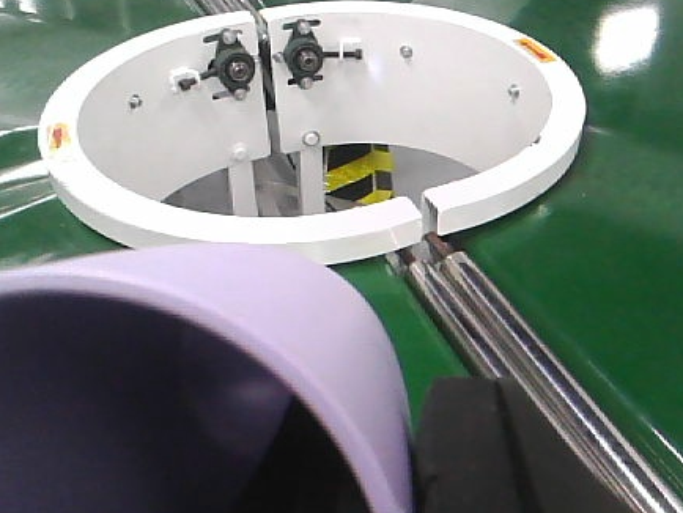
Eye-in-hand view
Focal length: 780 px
lilac cup pixel = [211, 293]
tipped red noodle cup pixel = Not in this picture
